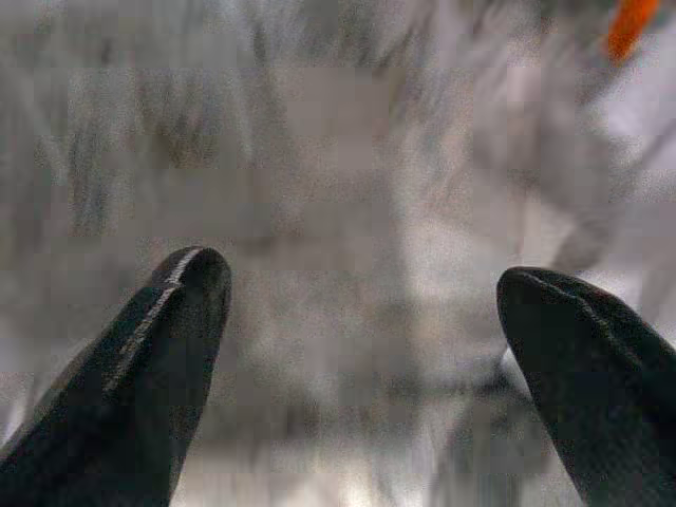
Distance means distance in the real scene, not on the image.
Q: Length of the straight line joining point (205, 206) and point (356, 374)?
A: 439mm
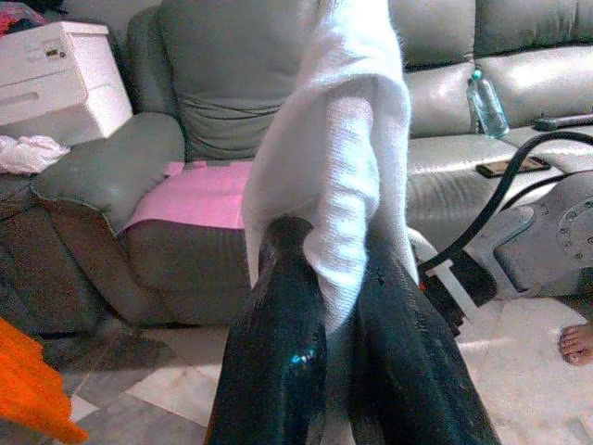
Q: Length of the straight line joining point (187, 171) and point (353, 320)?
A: 1118mm
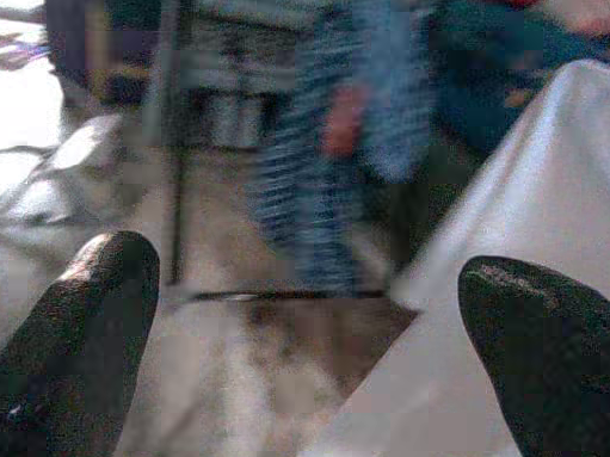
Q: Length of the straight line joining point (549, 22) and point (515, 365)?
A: 1074mm
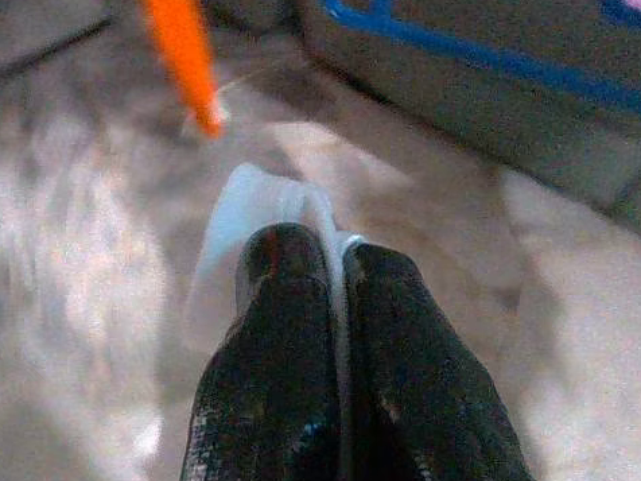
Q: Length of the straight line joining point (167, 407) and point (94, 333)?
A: 161mm
